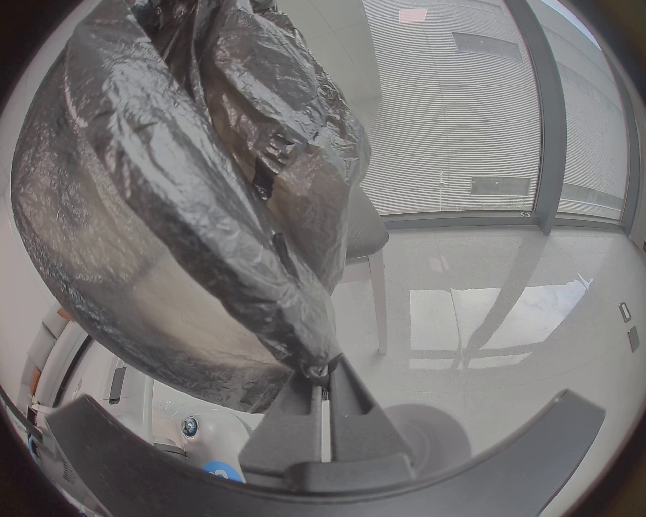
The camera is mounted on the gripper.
**Question:** the depth at the spot at pixel [381, 283] in millimetres? Answer in JSON.
**Answer:** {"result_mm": 332}

**Question:** depth from camera for the spot at pixel [460, 389]
Answer in millimetres. Answer in JSON.
**Answer:** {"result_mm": 334}

**Question:** Find the depth of the spot at pixel [460, 166]. Answer in millimetres. Answer in JSON.
**Answer:** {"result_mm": 757}

**Question:** If you stretched a string from the spot at pixel [460, 389] straight to the spot at pixel [381, 283], how long would it be in millimetres? Answer in JSON.
**Answer:** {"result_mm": 415}

**Question:** What's the spatial distance between the spot at pixel [452, 147] and the spot at pixel [400, 332] in millimetres? Answer in JSON.
**Answer:** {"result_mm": 983}

**Question:** Depth estimate for the spot at pixel [463, 359], please. Answer in millimetres. Answer in JSON.
**Answer:** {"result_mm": 395}

**Question:** What's the 3D distance the spot at pixel [420, 302] to the spot at pixel [460, 166] in millimetres? Answer in JSON.
**Answer:** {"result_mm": 816}

